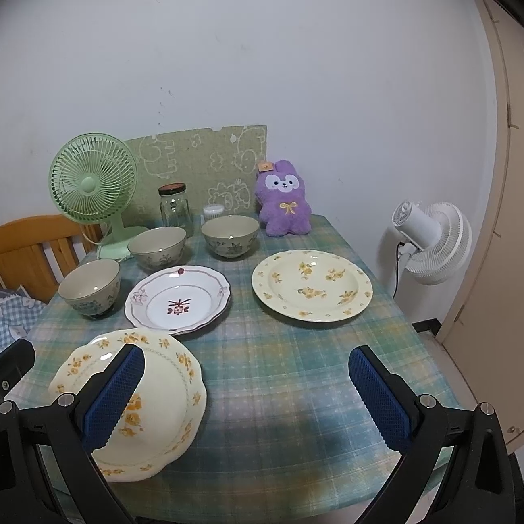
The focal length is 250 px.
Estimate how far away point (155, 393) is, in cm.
26.4
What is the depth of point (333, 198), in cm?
73.1
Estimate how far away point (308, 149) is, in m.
0.645
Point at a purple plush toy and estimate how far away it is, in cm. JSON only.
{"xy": [286, 211], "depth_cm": 59.8}
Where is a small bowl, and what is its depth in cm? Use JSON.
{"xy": [232, 241], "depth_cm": 47.4}
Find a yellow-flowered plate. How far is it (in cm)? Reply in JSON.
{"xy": [304, 284], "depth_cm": 44.0}
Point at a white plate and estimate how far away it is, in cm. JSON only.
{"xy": [178, 299], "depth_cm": 42.0}
